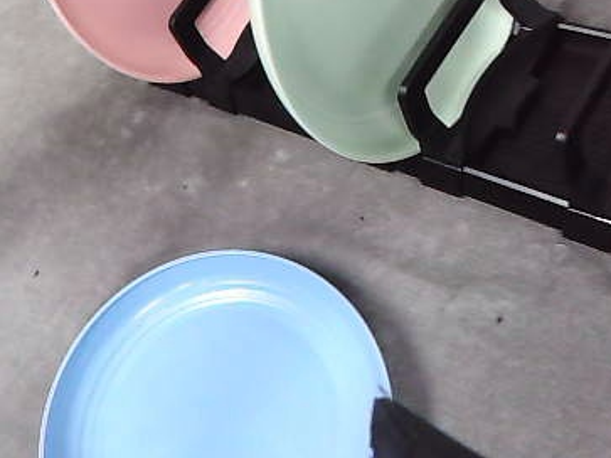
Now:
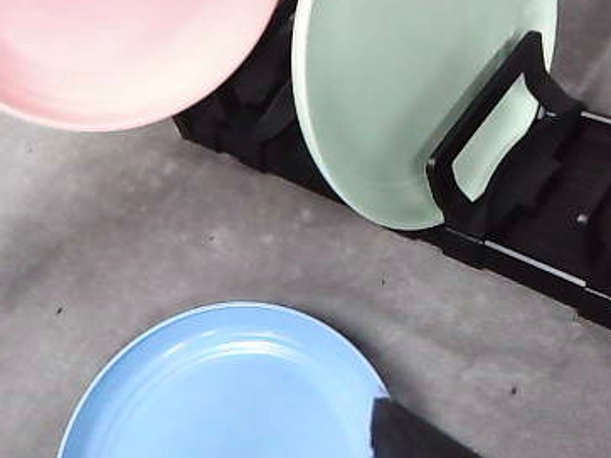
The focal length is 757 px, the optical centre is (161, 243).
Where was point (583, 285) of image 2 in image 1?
[566, 205]
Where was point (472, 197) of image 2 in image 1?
[448, 123]
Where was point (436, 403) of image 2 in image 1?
[422, 337]
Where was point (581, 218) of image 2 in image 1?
[561, 135]
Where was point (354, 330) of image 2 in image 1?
[334, 271]
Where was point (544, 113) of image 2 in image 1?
[519, 28]
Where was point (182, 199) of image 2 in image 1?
[154, 148]
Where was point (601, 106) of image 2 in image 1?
[578, 16]
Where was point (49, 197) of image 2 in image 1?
[18, 157]
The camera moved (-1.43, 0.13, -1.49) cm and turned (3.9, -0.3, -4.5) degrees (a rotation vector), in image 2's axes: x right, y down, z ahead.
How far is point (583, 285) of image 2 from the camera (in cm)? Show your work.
Same point in image 1: (566, 205)
Lens distortion: small
With the camera's turn undone = (566, 205) rotated by (-3.9, 0.3, 4.5) degrees = (571, 289)
Parallax in x = 571 − 583 = -12 px
Pixels from centre = 571 − 161 = 410 px
Depth = (focal length × move right − pixels from centre × move ahead) ÷ parallax = (757 × (-1.43) − 410 × (-1.49)) ÷ (-12) = (-1082.51 − (-610.9)) ÷ (-12) = -471.61 ÷ (-12) = 39.3 cm
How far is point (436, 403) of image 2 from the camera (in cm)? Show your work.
Same point in image 1: (422, 337)
Lens distortion: small
With the camera's turn undone = (422, 337) rotated by (-3.9, 0.3, 4.5) degrees = (419, 411)
Parallax in x = 419 − 436 = -17 px
Pixels from centre = 419 − 161 = 258 px
Depth = (focal length × move right − pixels from centre × move ahead) ÷ parallax = (757 × (-1.43) − 258 × (-1.49)) ÷ (-17) = (-1082.51 − (-384.42)) ÷ (-17) = -698.09 ÷ (-17) = 41.1 cm
